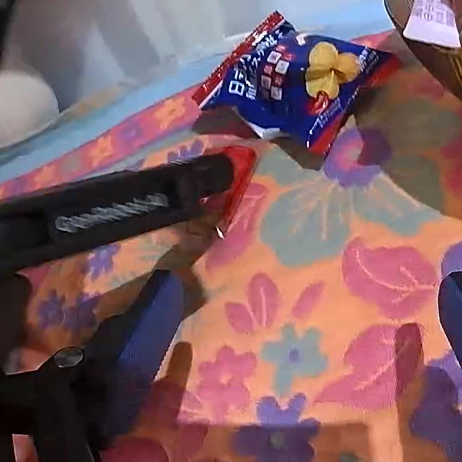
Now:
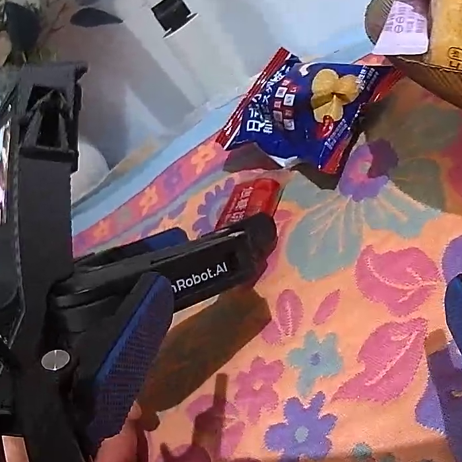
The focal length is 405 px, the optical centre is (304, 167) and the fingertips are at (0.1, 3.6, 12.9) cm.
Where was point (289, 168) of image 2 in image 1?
[267, 140]
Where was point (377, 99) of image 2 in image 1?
[374, 84]
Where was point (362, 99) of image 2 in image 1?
[360, 82]
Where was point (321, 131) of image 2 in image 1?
[313, 107]
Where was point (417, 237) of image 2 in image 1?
[413, 236]
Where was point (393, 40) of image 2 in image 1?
[424, 27]
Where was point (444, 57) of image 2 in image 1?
out of view
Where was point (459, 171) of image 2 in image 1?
[459, 174]
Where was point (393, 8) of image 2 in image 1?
out of view
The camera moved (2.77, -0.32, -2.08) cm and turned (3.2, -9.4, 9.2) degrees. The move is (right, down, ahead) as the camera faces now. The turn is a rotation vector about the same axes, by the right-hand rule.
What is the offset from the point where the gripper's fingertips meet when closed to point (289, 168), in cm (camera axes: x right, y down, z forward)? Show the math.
Match in image 1: (267, 140)
Lens distortion: small
With the camera's turn undone = (267, 140) rotated by (-3.2, 9.4, -9.2) degrees = (331, 164)
Disparity in x = 331 - 289 = 42 px
Pixels from centre = 331 - 304 = 27 px
Depth = (focal length * move right - pixels from centre * move ahead) / disparity = (405 * 2.77 - 27 * (-2.08)) / 42 = (1121.85 - (-56.16)) / 42 = 1178.01 / 42 = 28.0 cm
Right of the camera = (x - centre x) * depth / focal length = (289 - 304) * 28.0 / 405 = -1.0 cm
Down from the camera = (y - centre y) * depth / focal length = (168 - 167) * 28.0 / 405 = 0.1 cm
From the fingertips = (right, down, depth) - fingertips = (-1.0, 0.1, 28.0) - (0.1, 3.6, 12.9) = (-1.1, -3.5, 15.1) cm
Is that point where the fingertips would close? no
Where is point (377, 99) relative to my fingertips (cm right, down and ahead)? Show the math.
Match in image 1: (374, 84)
Lens distortion: small
With the camera's turn undone = (374, 84) rotated by (-3.2, 9.4, -9.2) degrees = (431, 89)
Disparity in x = 431 - 377 = 54 px
Pixels from centre = 431 - 304 = 127 px
Depth = (focal length * move right - pixels from centre * move ahead) / disparity = (405 * 2.77 - 127 * (-2.08)) / 54 = (1121.85 - (-264.16)) / 54 = 1386.01 / 54 = 25.7 cm
Right of the camera = (x - centre x) * depth / focal length = (377 - 304) * 25.7 / 405 = 4.6 cm
Down from the camera = (y - centre y) * depth / focal length = (99 - 167) * 25.7 / 405 = -4.3 cm
From the fingertips = (right, down, depth) - fingertips = (4.6, -4.3, 25.7) - (0.1, 3.6, 12.9) = (4.5, -7.9, 12.8) cm
Is that point where the fingertips would close? no
